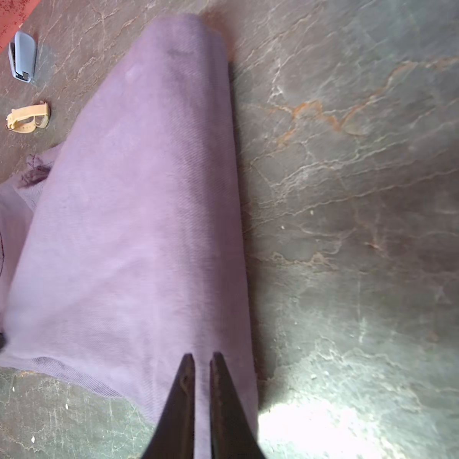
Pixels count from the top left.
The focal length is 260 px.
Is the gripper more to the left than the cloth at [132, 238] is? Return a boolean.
False

